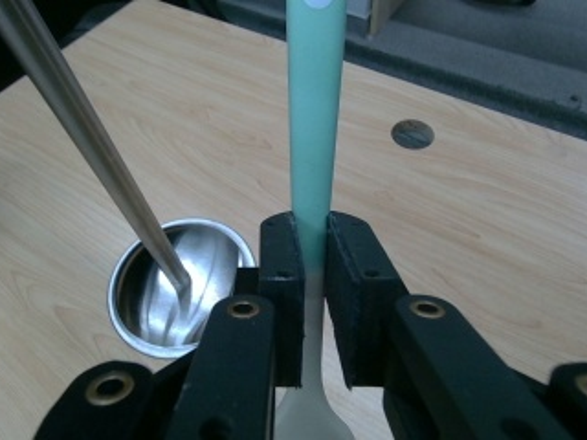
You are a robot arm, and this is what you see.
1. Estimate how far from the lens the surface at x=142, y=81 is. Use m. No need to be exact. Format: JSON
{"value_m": 0.57}
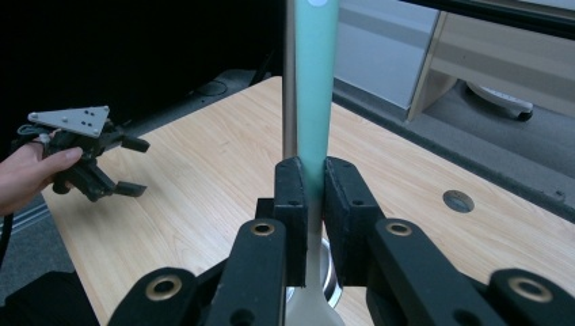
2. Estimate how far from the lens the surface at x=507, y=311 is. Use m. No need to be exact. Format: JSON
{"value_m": 0.05}
